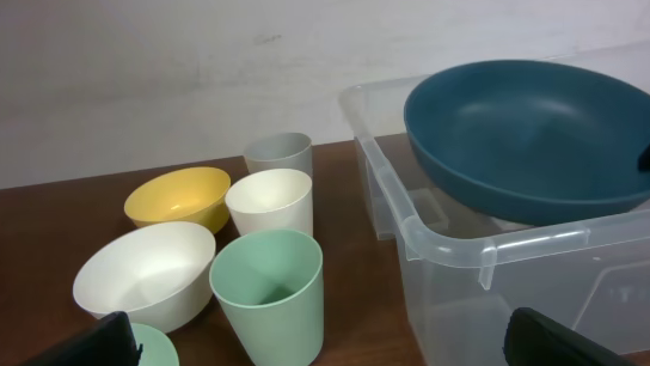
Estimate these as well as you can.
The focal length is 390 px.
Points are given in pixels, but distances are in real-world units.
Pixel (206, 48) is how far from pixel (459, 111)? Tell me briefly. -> ~37.1 cm
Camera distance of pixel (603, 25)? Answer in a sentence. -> Its depth is about 56.0 cm.
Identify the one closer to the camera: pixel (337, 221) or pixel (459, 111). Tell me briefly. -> Going with pixel (459, 111).
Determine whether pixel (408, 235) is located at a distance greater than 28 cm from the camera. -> no
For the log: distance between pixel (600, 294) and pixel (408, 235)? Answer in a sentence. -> My estimate is 11.7 cm.
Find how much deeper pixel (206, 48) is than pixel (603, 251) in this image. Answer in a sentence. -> That's about 36.4 cm.
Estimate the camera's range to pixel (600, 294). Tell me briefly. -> 19.9 cm, roughly.
